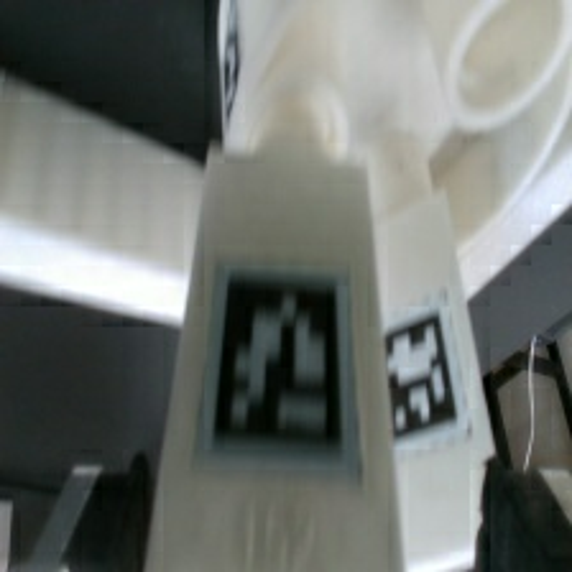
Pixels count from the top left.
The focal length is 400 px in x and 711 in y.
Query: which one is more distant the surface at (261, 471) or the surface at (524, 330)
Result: surface at (524, 330)
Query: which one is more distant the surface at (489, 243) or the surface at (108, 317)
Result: surface at (108, 317)
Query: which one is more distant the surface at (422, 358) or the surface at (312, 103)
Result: surface at (422, 358)
